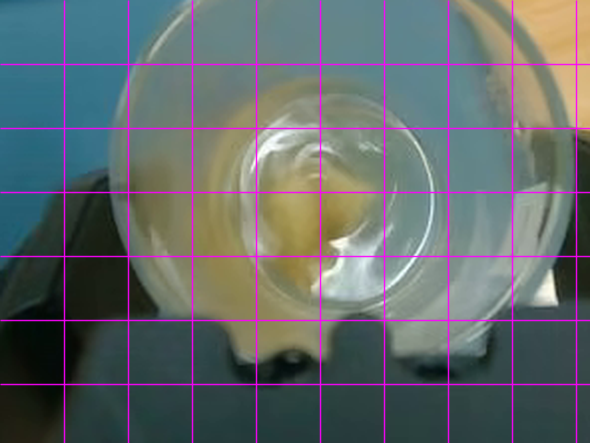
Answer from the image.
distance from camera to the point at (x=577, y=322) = 0.055 m
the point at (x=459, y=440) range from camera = 0.047 m
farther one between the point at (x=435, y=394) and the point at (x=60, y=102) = The point at (x=60, y=102)
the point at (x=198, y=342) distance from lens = 0.058 m
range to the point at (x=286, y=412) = 0.051 m
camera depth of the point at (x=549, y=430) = 0.047 m
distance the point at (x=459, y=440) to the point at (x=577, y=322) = 0.017 m
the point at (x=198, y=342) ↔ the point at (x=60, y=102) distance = 0.181 m
